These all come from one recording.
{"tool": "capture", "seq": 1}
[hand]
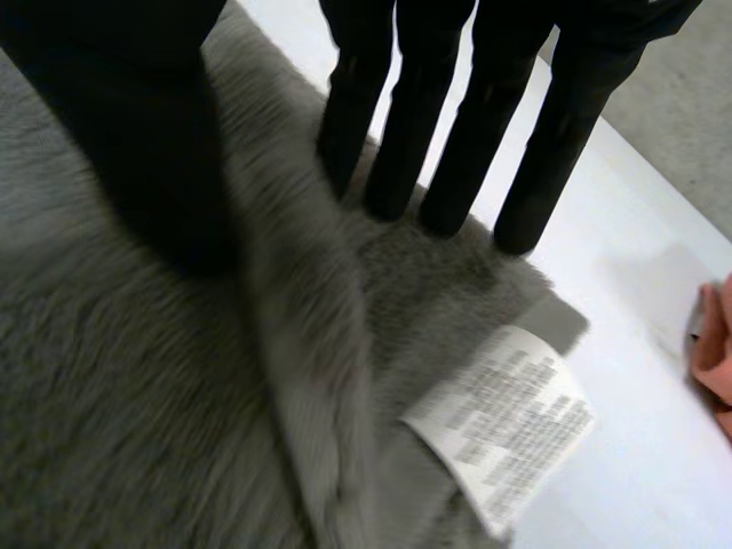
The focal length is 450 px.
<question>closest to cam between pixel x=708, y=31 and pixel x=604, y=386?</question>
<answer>pixel x=604, y=386</answer>
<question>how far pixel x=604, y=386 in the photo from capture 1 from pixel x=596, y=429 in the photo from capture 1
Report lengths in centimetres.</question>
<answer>2.8</answer>
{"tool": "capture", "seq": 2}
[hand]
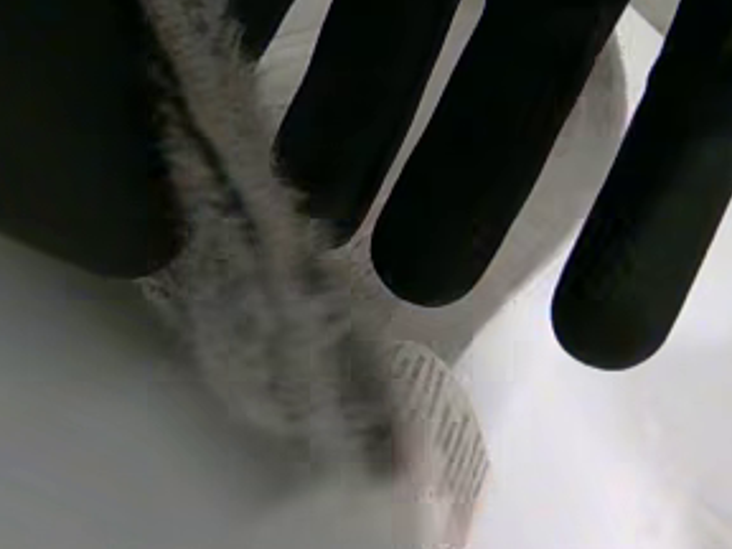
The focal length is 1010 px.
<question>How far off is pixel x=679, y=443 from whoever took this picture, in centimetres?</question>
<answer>26.6</answer>
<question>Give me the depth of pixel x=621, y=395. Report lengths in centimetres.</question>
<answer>26.4</answer>
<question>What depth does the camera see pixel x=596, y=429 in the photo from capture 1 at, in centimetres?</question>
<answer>19.4</answer>
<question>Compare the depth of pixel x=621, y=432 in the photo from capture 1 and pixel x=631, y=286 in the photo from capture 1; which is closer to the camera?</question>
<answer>pixel x=621, y=432 in the photo from capture 1</answer>
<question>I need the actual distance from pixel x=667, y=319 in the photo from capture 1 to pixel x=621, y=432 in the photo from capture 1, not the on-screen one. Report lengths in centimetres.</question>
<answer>13.0</answer>
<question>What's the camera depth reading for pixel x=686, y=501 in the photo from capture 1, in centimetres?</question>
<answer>20.0</answer>
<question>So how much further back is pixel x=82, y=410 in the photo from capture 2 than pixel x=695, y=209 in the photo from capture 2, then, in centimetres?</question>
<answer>3.1</answer>
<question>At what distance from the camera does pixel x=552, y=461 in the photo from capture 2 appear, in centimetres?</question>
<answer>22.4</answer>
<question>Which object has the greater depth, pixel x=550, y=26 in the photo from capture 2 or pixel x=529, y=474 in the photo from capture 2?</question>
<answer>pixel x=529, y=474 in the photo from capture 2</answer>
